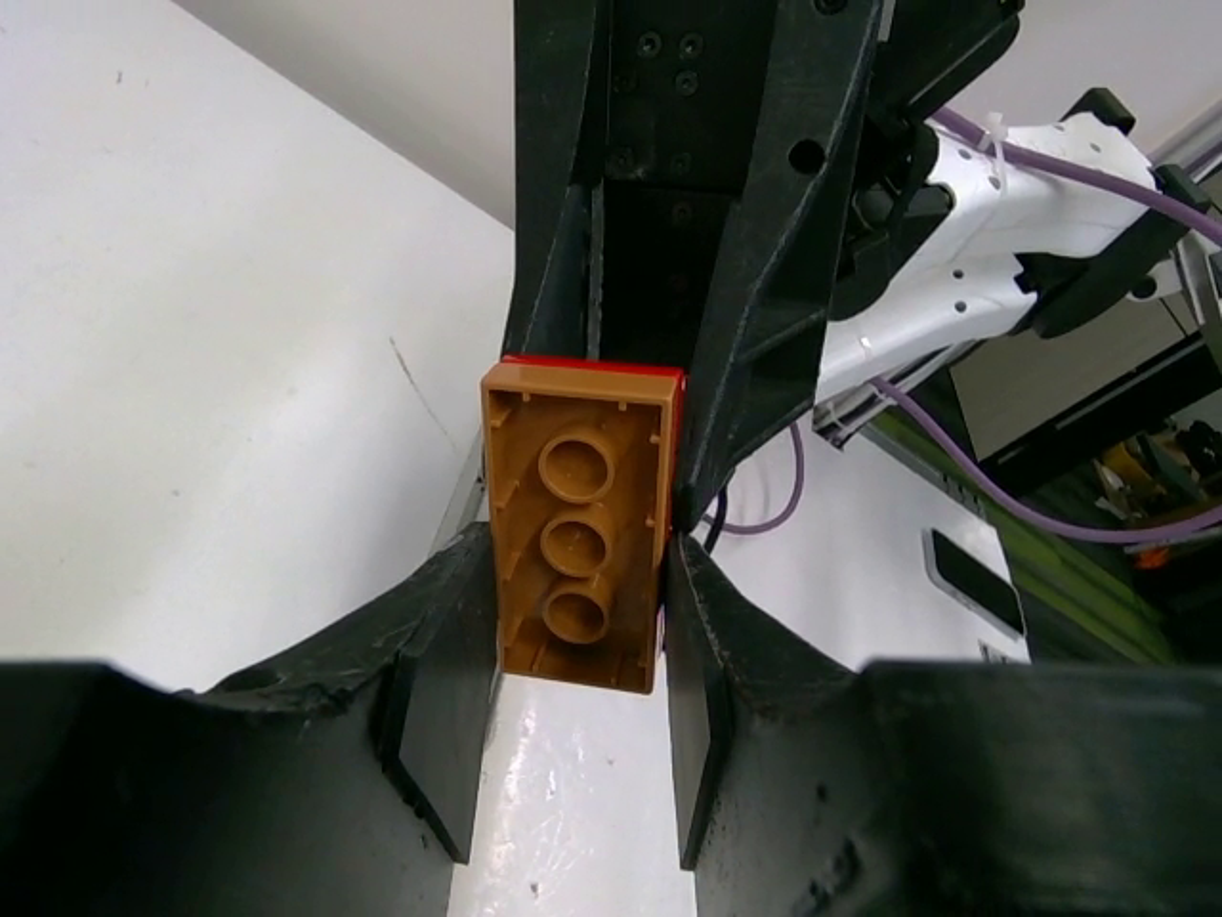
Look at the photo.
I'm about to grab the orange-brown lego. How wide is it?
0.032 metres.
What distance is the orange-brown lego from the camera at?
0.125 metres.
